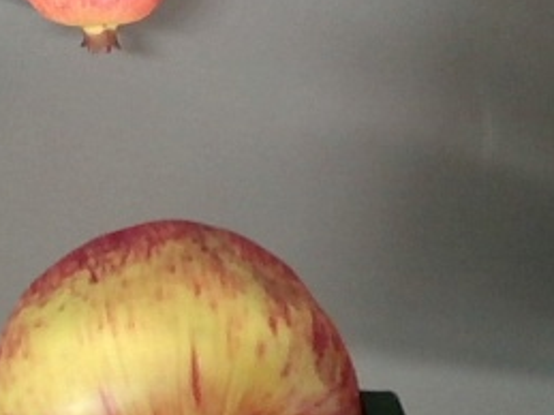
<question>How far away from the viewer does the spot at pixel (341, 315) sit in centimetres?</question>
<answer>It's about 50.8 cm away.</answer>
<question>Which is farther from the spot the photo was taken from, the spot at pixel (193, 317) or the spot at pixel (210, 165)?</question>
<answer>The spot at pixel (210, 165) is more distant.</answer>
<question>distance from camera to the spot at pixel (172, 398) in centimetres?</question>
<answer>12.4 cm or so.</answer>
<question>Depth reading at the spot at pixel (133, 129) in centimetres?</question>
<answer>The depth is 45.9 cm.</answer>
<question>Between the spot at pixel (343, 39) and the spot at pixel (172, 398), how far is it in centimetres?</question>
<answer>Somewhere around 34.9 cm.</answer>
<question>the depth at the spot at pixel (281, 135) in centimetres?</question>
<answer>That's 46.5 cm.</answer>
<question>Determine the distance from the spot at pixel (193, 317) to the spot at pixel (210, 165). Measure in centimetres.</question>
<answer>My estimate is 34.4 cm.</answer>
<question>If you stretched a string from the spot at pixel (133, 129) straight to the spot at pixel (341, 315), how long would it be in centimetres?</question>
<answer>The distance is about 16.7 cm.</answer>
